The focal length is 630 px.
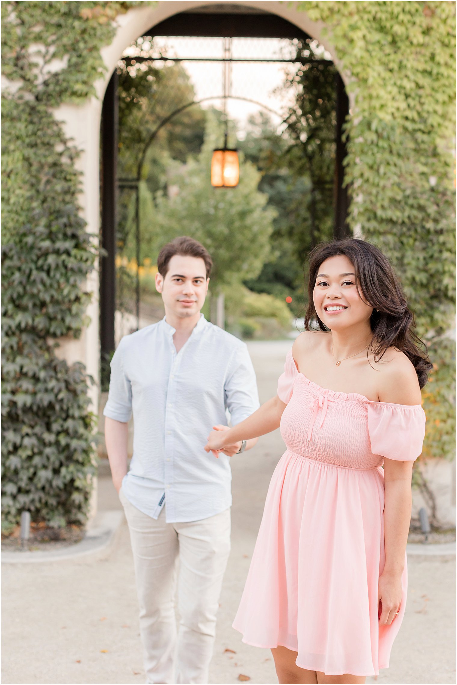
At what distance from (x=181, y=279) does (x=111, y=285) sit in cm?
499

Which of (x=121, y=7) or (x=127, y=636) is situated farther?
(x=121, y=7)

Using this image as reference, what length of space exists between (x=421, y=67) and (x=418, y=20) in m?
0.35

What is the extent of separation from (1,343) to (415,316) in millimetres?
3242

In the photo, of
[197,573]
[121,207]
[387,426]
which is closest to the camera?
[387,426]

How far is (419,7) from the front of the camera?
16.0ft

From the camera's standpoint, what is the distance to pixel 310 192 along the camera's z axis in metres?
7.62

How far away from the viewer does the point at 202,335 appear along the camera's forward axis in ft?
8.37

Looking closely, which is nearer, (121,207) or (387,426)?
(387,426)

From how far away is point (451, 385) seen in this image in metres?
5.06

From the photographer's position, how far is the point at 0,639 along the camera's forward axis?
3.46m

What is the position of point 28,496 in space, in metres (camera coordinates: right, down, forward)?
(-1.51, 1.16, 4.75)

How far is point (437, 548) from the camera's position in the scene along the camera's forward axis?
468 centimetres

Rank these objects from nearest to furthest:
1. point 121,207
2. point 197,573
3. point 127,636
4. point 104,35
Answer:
1. point 197,573
2. point 127,636
3. point 104,35
4. point 121,207

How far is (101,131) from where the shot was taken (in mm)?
7125

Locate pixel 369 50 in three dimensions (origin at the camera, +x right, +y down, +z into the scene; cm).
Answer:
(110, -227, 488)

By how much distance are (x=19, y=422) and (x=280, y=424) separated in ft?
10.8

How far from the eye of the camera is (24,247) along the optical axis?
4.73 meters

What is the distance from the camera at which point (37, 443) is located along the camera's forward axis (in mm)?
4758

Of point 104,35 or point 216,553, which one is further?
point 104,35

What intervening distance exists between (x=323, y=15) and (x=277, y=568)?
14.4 ft

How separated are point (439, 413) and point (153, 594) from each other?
330 cm

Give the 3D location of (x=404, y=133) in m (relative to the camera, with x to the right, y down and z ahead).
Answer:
(1.40, -1.66, 5.01)
